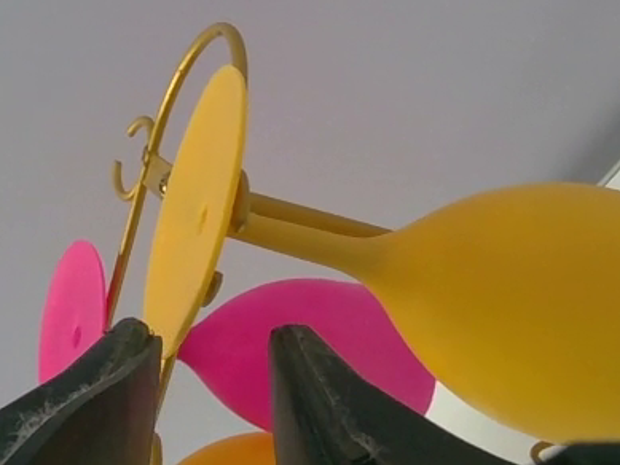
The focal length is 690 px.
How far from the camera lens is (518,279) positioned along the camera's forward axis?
18.8cm

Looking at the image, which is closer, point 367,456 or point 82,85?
point 367,456

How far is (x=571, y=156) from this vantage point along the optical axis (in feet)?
1.623

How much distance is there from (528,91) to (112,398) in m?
0.411

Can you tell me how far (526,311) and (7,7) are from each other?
11.90 inches

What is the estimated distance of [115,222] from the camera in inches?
17.56

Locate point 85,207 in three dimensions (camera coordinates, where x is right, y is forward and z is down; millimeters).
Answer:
(-147, 436, -16)

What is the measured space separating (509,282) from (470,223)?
1.9 centimetres

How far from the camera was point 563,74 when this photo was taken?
453mm

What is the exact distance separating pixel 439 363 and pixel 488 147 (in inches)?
12.02

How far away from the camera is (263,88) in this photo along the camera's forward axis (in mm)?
411

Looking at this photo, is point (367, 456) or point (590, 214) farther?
point (590, 214)

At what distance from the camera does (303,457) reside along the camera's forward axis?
0.099m

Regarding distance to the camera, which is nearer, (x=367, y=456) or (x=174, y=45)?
(x=367, y=456)

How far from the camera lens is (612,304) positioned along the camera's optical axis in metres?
0.188

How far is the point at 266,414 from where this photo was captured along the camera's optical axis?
31.2cm

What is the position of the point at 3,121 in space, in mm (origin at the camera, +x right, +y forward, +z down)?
(-180, 386, -65)

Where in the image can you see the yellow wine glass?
[590, 309]
